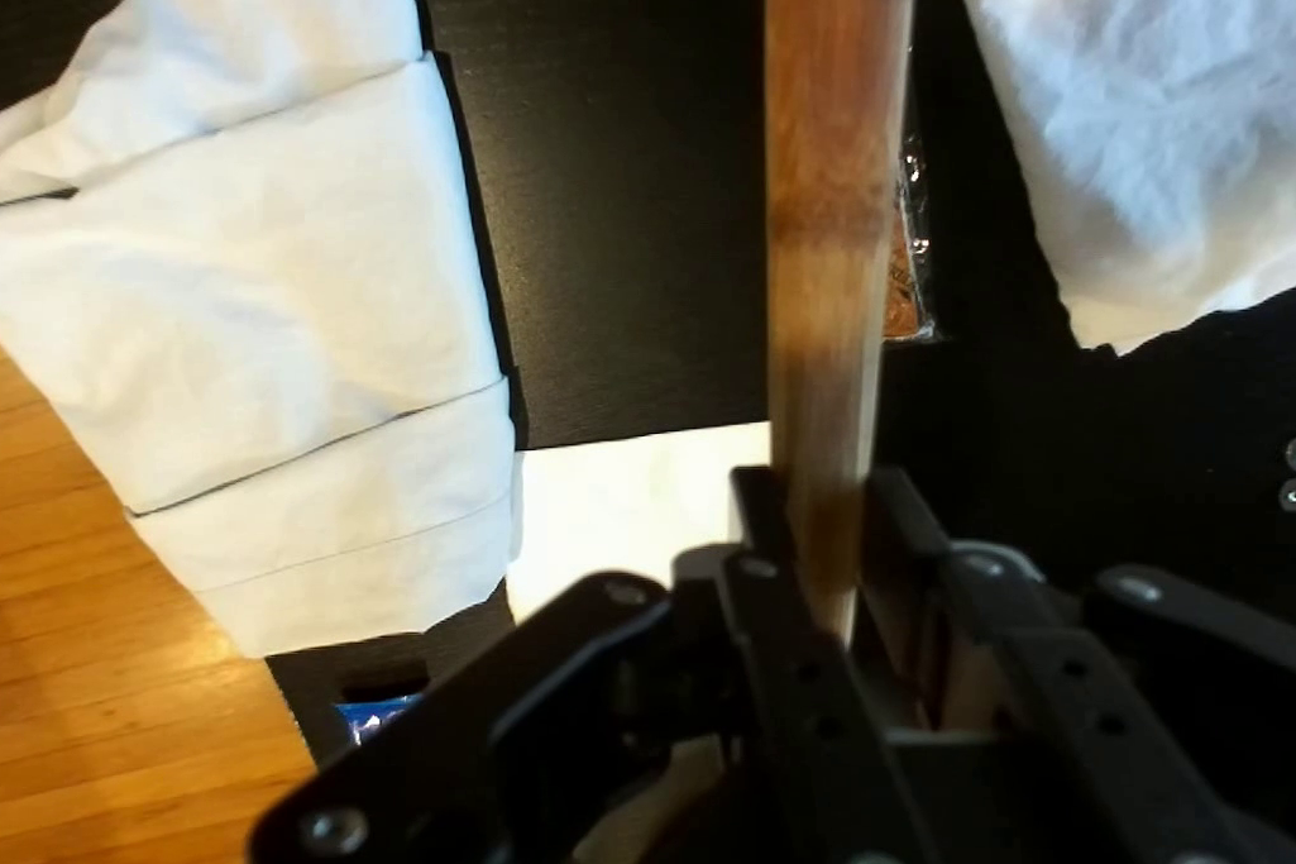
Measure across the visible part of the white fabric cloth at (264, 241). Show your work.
True span ≈ 27.0 cm
Endpoints: (88, 36), (510, 529)
Apparent span = √((510 - 88)² + (529 - 36)²) = 649 px
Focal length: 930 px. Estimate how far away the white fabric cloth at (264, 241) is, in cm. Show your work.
Depth = focal length × true span / apparent span = 930 × 27.0 / 649 = 38.7 cm
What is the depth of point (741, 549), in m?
0.138
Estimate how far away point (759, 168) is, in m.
0.419
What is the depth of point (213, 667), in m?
1.372
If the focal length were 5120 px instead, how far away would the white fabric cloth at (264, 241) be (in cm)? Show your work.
Depth = focal length × true span / apparent span = 5120 × 27.0 / 649 = 213.0 cm
